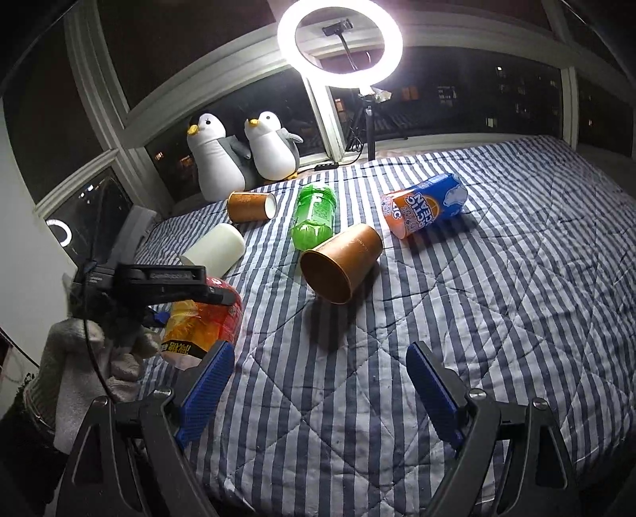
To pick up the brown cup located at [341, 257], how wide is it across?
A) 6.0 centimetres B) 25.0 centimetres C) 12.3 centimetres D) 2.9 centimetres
A
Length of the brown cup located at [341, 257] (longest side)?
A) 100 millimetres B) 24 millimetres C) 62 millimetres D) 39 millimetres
A
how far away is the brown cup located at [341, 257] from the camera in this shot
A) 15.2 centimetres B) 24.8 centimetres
B
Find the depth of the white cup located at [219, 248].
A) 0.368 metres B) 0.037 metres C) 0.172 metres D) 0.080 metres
A
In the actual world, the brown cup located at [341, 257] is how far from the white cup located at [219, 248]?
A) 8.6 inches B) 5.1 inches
A
